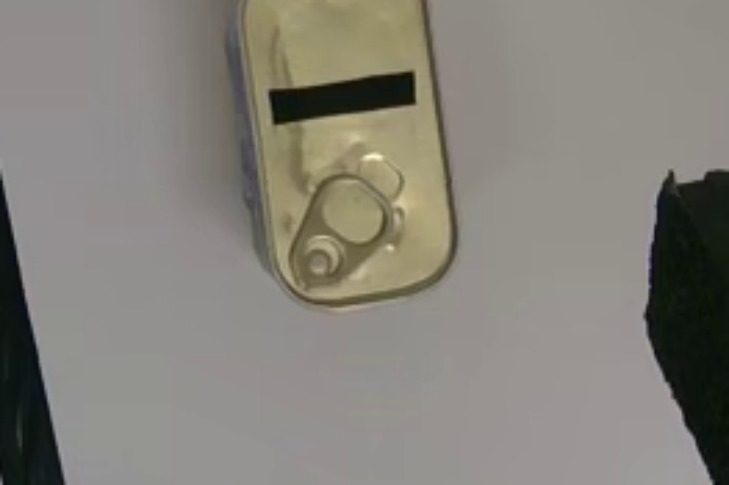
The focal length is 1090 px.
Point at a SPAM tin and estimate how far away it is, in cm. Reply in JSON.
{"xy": [356, 15], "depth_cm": 31.6}
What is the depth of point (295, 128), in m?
0.31
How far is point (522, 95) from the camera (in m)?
0.38
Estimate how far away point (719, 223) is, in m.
0.10
